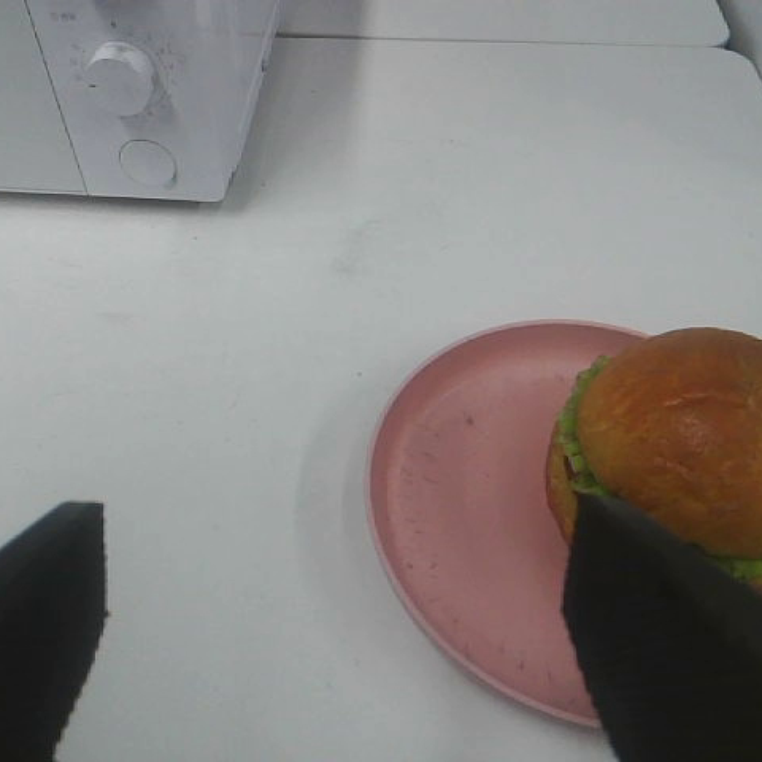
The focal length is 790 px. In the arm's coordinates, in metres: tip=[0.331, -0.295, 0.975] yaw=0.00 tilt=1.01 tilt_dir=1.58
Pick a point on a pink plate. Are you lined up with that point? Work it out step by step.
Pink plate: pixel (464, 507)
Going straight down, the gripper lands: below the picture
Offset right in the picture: about 0.066 m
Offset up in the picture: about 0.127 m
Picture right, in the arm's axes = (cos(yaw), sin(yaw)) = (cos(0.00), sin(0.00)) = (1.000, 0.000)
Picture up, in the arm's axes = (-sin(yaw), cos(yaw)) = (0.000, 1.000)
Move = offset right * picture right + offset up * picture up = 0.066 * (1.000, 0.000) + 0.127 * (0.000, 1.000) = (0.066, 0.127) m
Target = tip + move = (0.331, -0.295) + (0.066, 0.127) = (0.397, -0.168) m
Distance to move = sqrt(0.066^2 + 0.127^2) = 0.143 m
Lined up (within 0.02 m)? 0.143 >= 0.02, so no
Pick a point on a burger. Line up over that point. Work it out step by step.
Burger: pixel (707, 437)
Going straight down, the gripper lands: below the picture
Offset right in the picture: about 0.145 m
Offset up in the picture: about 0.109 m
Picture right, in the arm's axes = (cos(yaw), sin(yaw)) = (cos(0.00), sin(0.00)) = (1.000, 0.000)
Picture up, in the arm's axes = (-sin(yaw), cos(yaw)) = (0.000, 1.000)
Move = offset right * picture right + offset up * picture up = 0.145 * (1.000, 0.000) + 0.109 * (0.000, 1.000) = (0.145, 0.109) m
Target = tip + move = (0.331, -0.295) + (0.145, 0.109) = (0.476, -0.186) m
Distance to move = sqrt(0.145^2 + 0.109^2) = 0.181 m
Lined up to begin with (within 0.02 m)? 0.181 >= 0.02, so no
